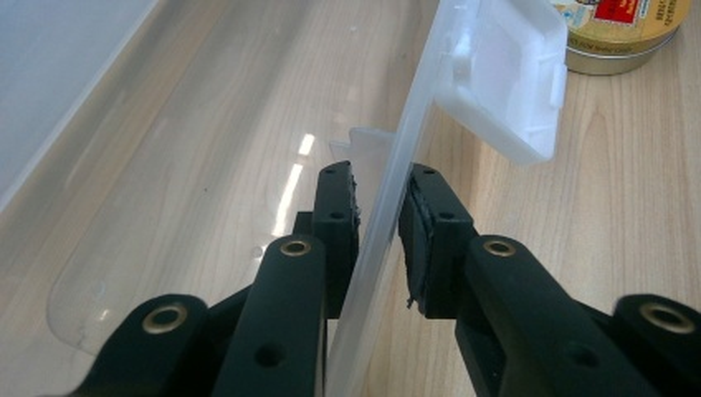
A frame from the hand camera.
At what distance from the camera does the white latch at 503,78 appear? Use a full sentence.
The z-distance from the camera to the white latch at 503,78 is 13.3cm.
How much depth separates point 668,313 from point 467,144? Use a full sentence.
Along the optical axis, point 467,144 is offset behind point 668,313 by 13.7cm.
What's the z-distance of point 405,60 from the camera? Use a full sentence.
The camera is separated from point 405,60 by 22.7cm.
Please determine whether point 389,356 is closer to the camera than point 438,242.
nope
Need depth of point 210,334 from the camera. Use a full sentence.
The picture puts point 210,334 at a depth of 6.3cm.
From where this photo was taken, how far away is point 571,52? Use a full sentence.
Point 571,52 is at a depth of 19.6cm.
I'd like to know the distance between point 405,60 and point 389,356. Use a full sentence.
Between point 405,60 and point 389,356, the distance is 17.3cm.
